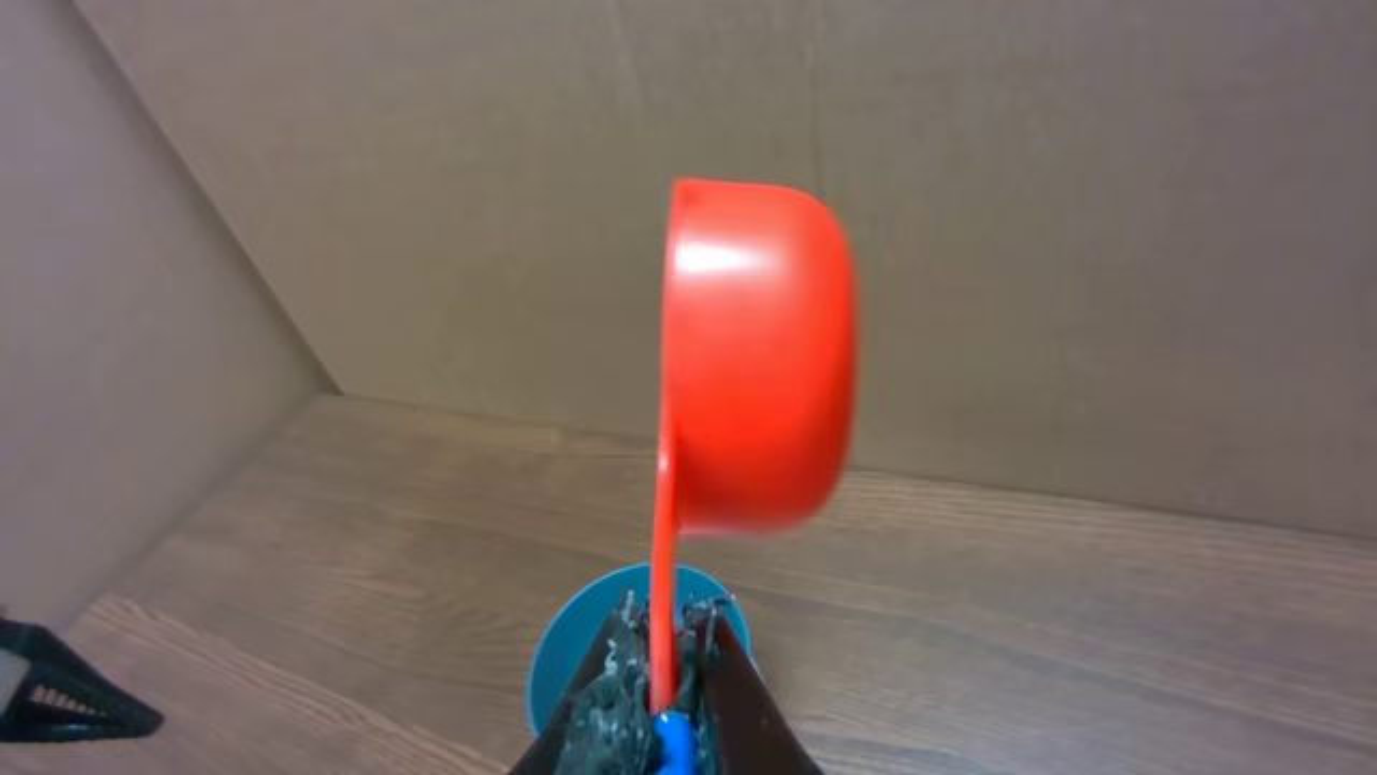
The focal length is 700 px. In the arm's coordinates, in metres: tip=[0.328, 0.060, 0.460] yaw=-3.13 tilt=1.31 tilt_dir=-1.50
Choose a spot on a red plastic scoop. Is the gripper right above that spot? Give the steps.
Red plastic scoop: at (758, 336)
Going straight down, the gripper lands: below the picture
Gap right in the picture ≈ 0.018 m
Gap up in the picture ≈ 0.021 m
Picture right, in the arm's axes = (cos(yaw), sin(yaw)) = (cos(-3.13), sin(-3.13)) = (-1.000, -0.012)
Picture up, in the arm's axes = (-sin(yaw), cos(yaw)) = (0.012, -1.000)
Move = gap right · picture right + gap up · picture up = 0.018 · (-1.000, -0.012) + 0.021 · (0.012, -1.000) = (-0.018, -0.021) m
Target = tip + move = (0.328, 0.060) + (-0.018, -0.021) = (0.310, 0.039) m
Length of the move = √((-0.018)² + (-0.021)²) = 0.028 m
Lined up (within 0.02 m)? 0.028 ≥ 0.02, so no
